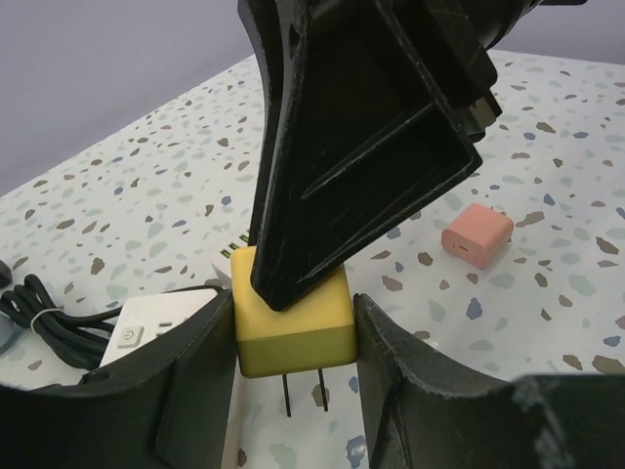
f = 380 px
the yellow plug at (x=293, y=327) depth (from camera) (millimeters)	123
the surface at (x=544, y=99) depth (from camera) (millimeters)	474
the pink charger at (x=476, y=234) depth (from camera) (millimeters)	305
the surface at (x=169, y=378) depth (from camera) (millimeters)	74
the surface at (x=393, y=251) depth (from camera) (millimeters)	342
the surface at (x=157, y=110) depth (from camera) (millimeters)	623
